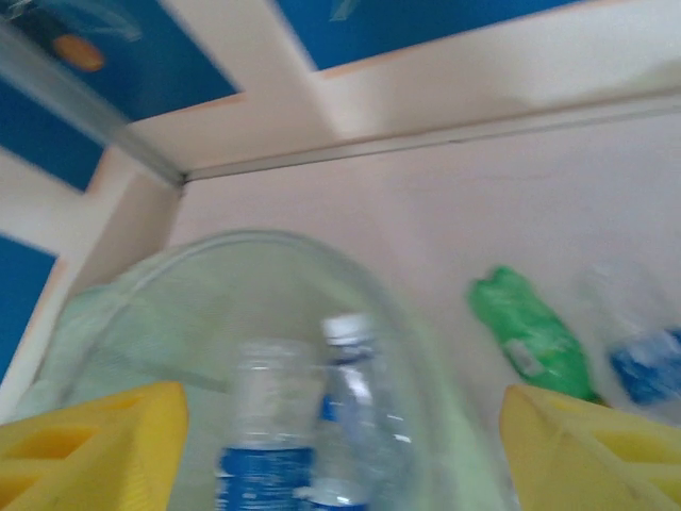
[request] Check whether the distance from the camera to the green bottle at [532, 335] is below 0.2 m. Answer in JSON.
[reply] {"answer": false}
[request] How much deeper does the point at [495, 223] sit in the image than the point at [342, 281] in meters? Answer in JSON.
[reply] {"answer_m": 0.265}
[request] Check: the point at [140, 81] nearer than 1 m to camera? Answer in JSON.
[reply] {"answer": true}
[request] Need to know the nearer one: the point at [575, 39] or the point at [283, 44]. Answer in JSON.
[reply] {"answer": "point at [575, 39]"}
